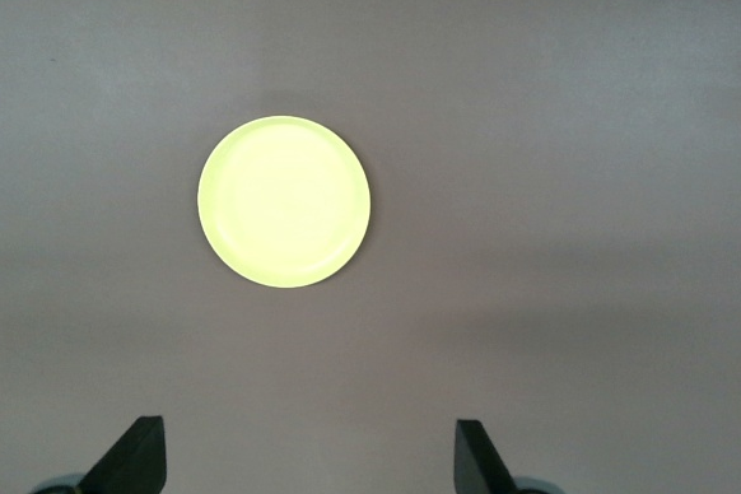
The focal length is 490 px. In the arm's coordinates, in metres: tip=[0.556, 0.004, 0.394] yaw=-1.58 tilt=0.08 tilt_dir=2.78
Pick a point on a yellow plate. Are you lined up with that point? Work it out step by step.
Yellow plate: at (284, 194)
Spot straight below the gripper: (344, 240)
Error right in the picture ~ -0.064 m
Error up in the picture ~ 0.051 m
Picture right, in the arm's axes = (cos(yaw), sin(yaw)) = (cos(-1.58), sin(-1.58)) = (-0.009, -1.000)
Picture up, in the arm's axes = (-sin(yaw), cos(yaw)) = (1.000, -0.009)
Move = error right * picture right + error up * picture up = -0.064 * (-0.009, -1.000) + 0.051 * (1.000, -0.009) = (0.052, 0.064) m
Target = tip + move = (0.556, 0.004) + (0.052, 0.064) = (0.608, 0.068) m
Length of the move = sqrt(0.052**2 + 0.064**2) = 0.082 m
Lined up (within 0.02 m)? 0.082 >= 0.02, so no
